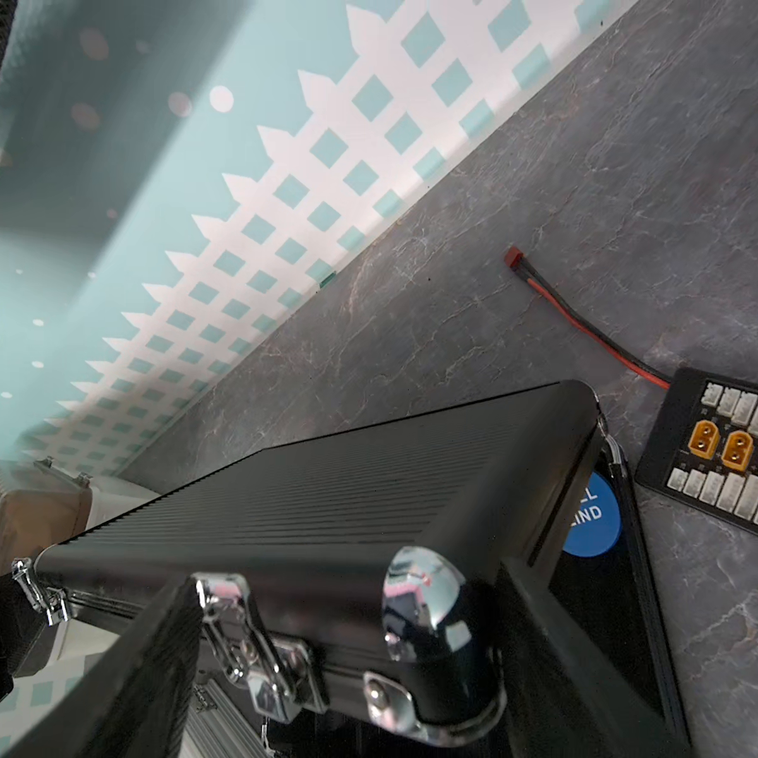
<question>Give the sideways, vertical and forward/back distances from the fingertips to the metal latch seen at column 264, row 661.
A. 2 cm left, 2 cm up and 0 cm forward
B. 2 cm left, 2 cm down and 0 cm forward</question>
<answer>B</answer>
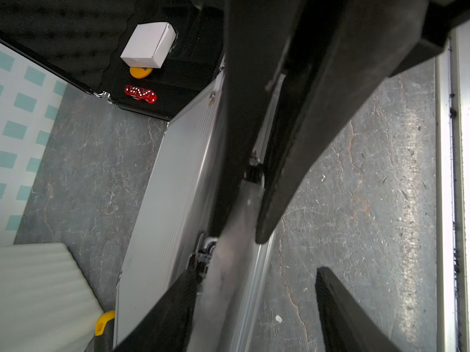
<question>Give the sideways, vertical and forward/back distances from the fingertips to the white box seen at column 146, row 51.
A. 18 cm left, 10 cm up and 31 cm forward
B. 18 cm right, 10 cm up and 31 cm forward
C. 18 cm left, 10 cm down and 31 cm forward
D. 18 cm right, 10 cm down and 31 cm forward</question>
<answer>A</answer>
